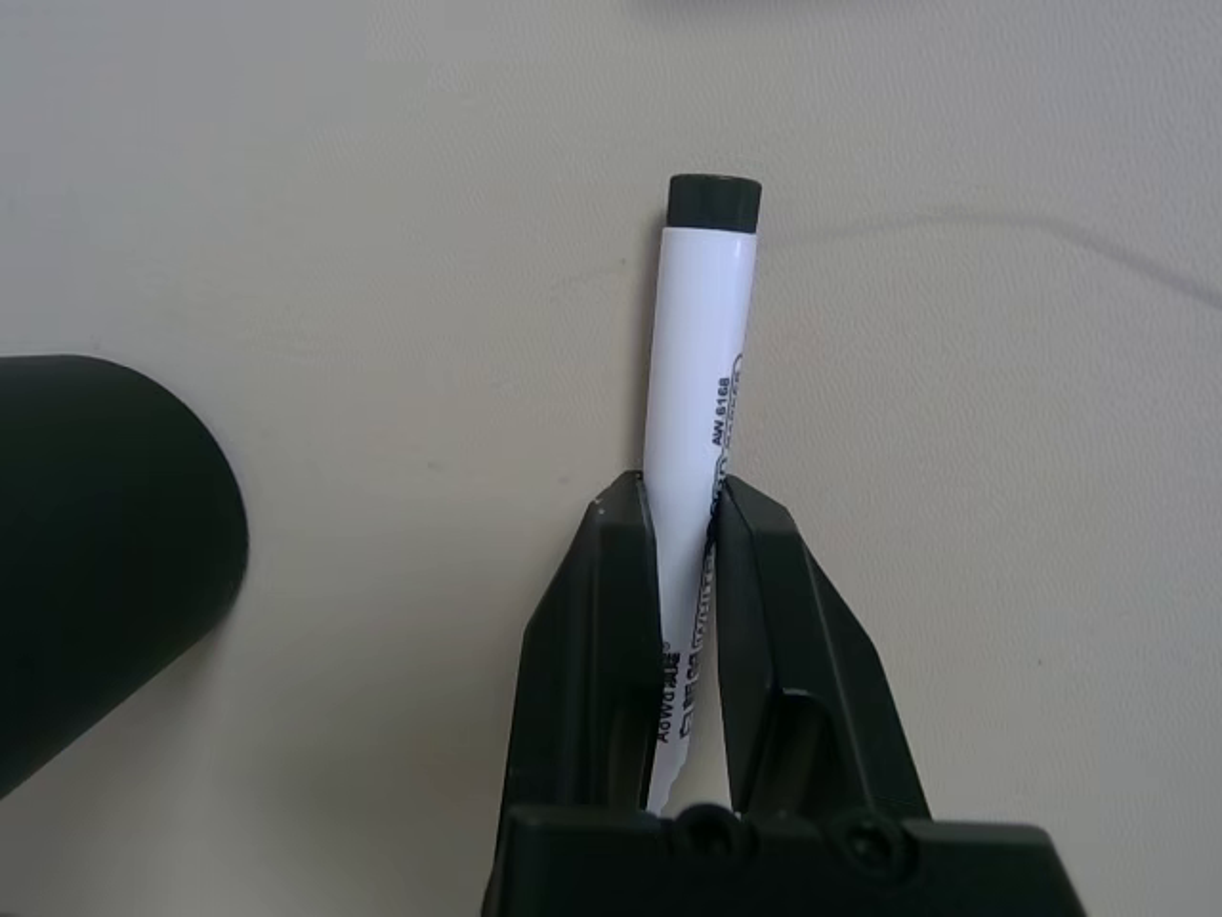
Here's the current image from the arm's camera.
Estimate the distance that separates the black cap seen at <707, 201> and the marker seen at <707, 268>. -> 0.009 m
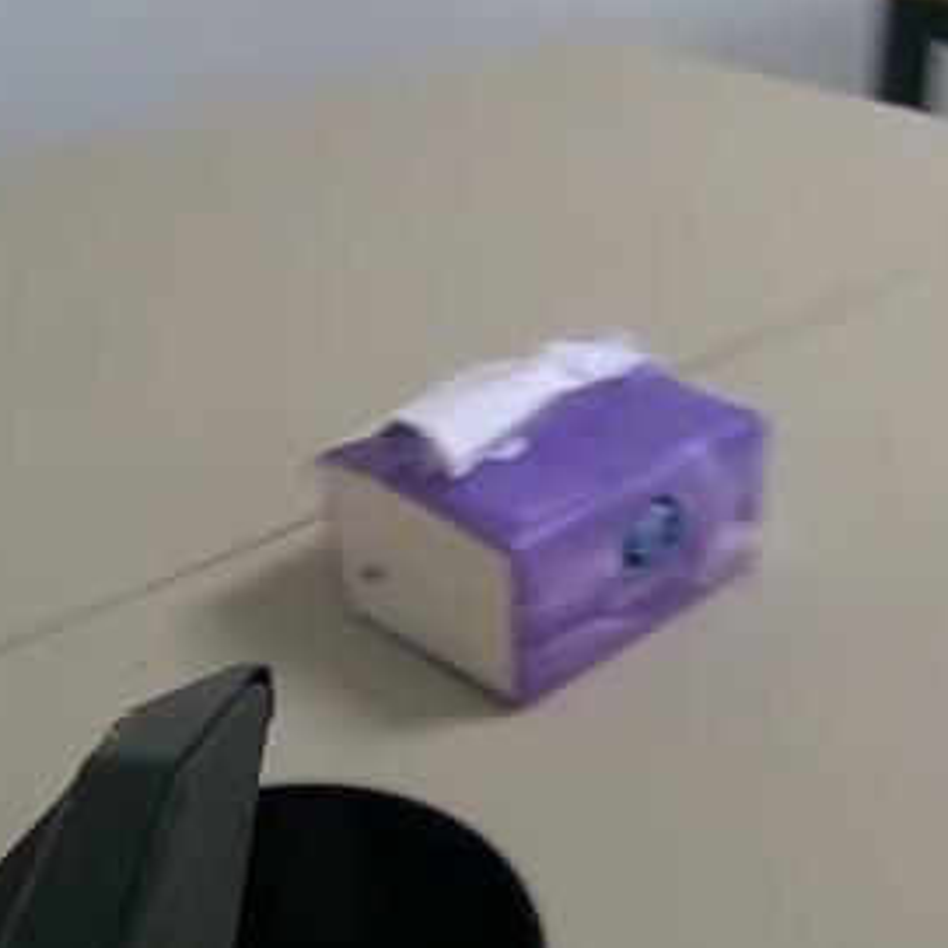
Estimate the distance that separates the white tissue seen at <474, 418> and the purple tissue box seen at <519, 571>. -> 0.057 m
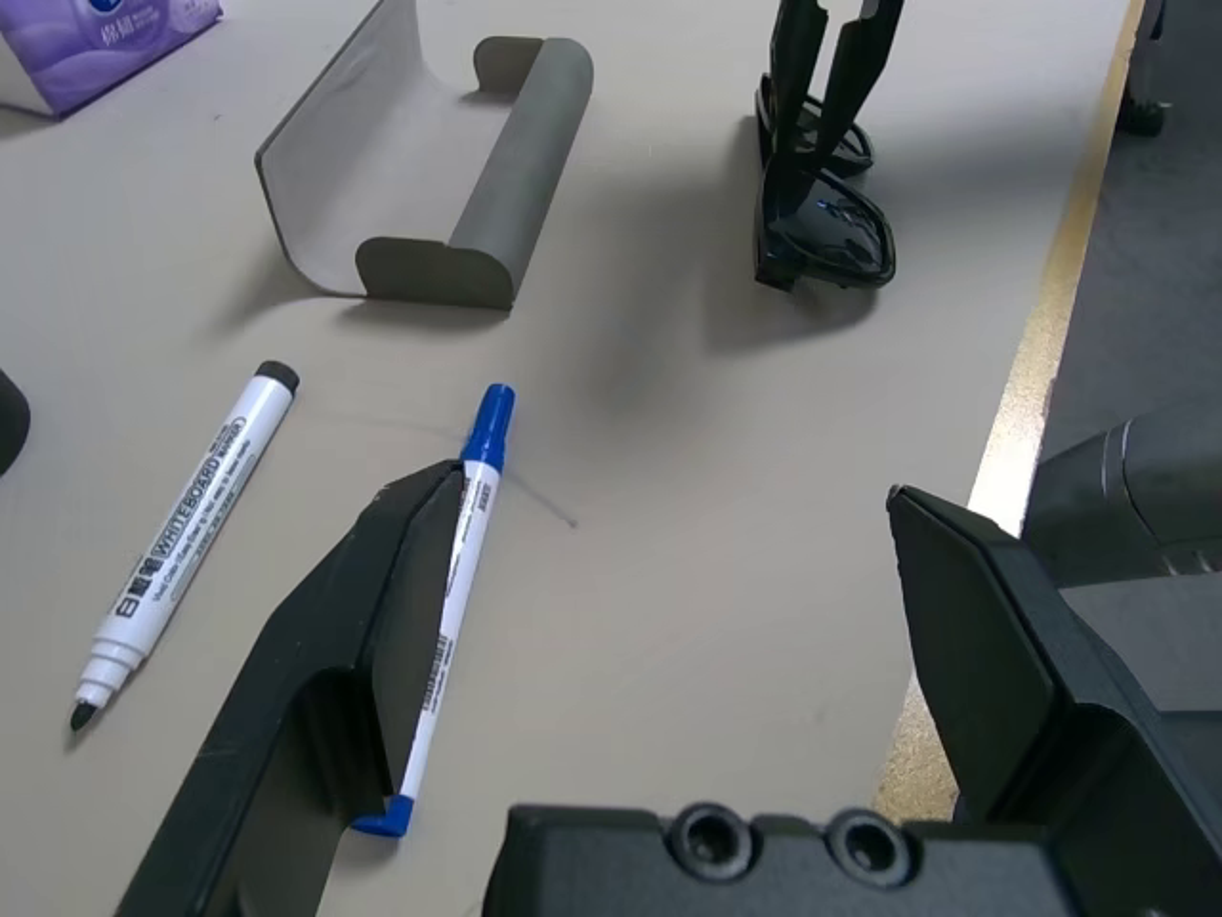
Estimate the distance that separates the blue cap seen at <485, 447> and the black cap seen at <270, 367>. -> 0.083 m
